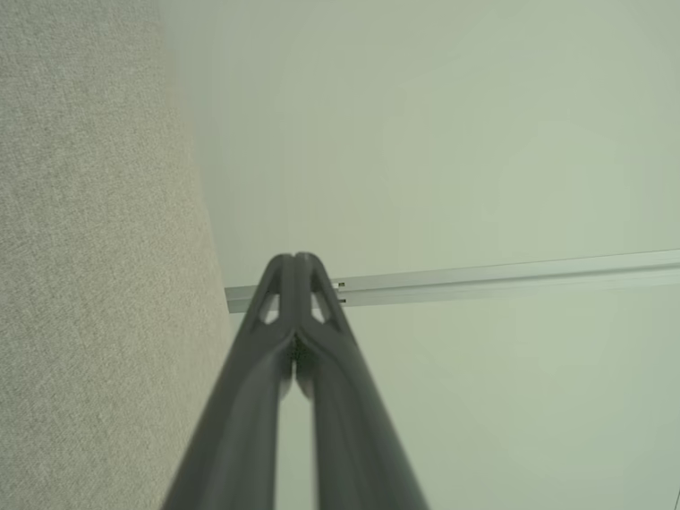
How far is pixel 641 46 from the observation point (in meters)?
0.724

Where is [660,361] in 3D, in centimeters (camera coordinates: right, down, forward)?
(66.1, 21.9, 97.4)

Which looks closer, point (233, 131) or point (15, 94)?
point (15, 94)

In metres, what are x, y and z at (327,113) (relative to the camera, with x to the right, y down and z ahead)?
(-0.019, -0.250, 0.757)

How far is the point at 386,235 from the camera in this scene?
0.846 metres

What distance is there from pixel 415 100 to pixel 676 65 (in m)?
0.409

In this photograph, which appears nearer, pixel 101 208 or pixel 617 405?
pixel 101 208

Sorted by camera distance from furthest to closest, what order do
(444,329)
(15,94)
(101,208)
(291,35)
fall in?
(444,329)
(291,35)
(101,208)
(15,94)

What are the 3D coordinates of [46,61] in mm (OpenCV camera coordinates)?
(-159, -106, 213)

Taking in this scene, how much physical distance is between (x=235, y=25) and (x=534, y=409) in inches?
38.97

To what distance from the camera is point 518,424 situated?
1030mm

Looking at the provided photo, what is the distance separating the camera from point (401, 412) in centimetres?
100.8

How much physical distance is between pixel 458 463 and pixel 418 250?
1.827 feet

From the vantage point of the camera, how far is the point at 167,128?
37.1cm

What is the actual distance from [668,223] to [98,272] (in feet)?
3.117

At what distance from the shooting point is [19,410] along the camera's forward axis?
178 mm

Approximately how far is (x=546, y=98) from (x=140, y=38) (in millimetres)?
662

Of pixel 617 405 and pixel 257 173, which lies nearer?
pixel 257 173

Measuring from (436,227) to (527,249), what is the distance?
0.176 metres

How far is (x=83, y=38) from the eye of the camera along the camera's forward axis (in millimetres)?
252

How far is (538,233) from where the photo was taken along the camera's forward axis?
2.796 ft

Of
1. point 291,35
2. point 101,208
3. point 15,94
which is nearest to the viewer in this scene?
point 15,94

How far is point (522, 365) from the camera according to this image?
0.973m
